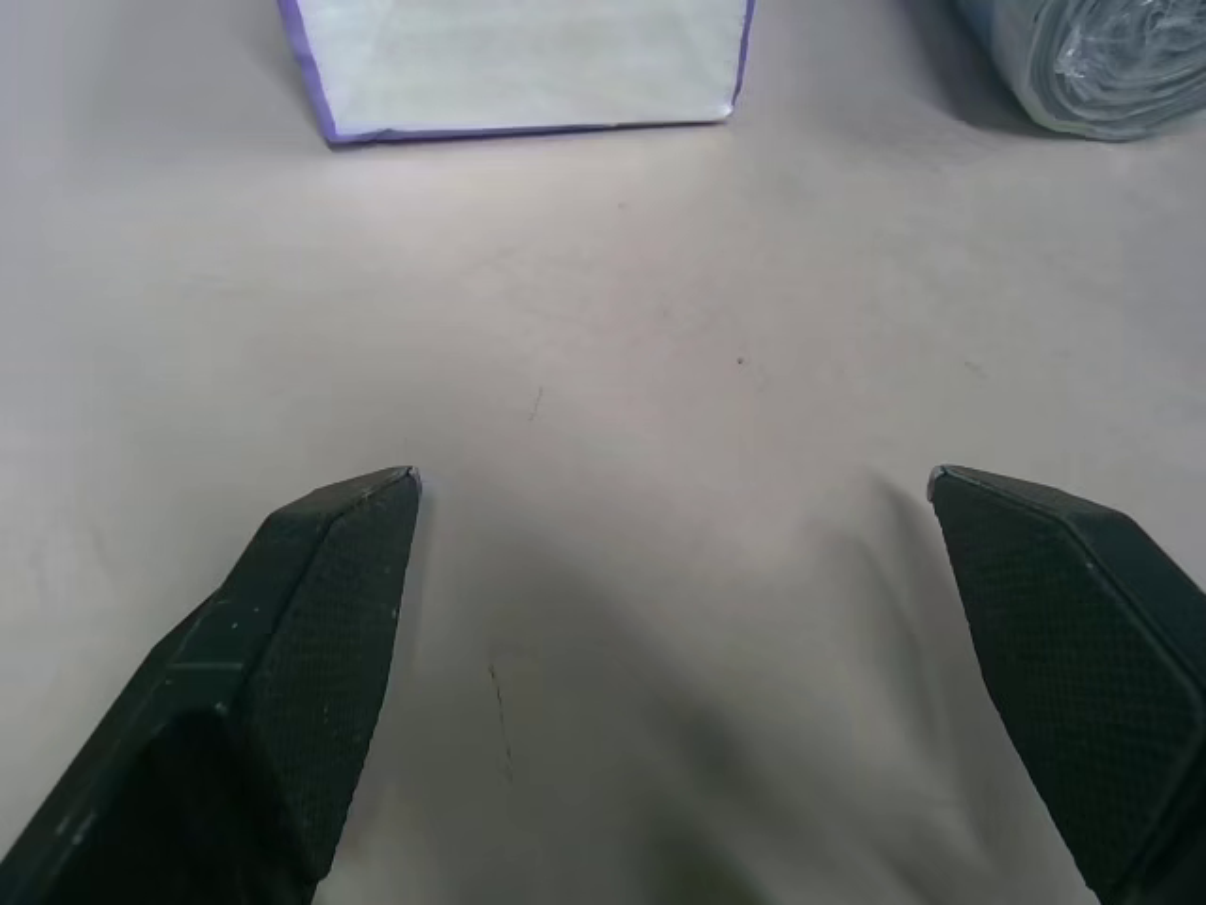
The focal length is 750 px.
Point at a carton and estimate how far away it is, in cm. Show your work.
Location: (519, 66)
Opposite edges: (302, 73), (743, 73)
Apparent size = 743 - 302 = 441 px
Physical size ≈ 8.8 cm
Depth = focal length * physical size / apparent size = 750 * 8.8 / 441 = 15.0 cm
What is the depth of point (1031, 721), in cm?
7.5
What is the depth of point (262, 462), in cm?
10.8
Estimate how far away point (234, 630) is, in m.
0.062
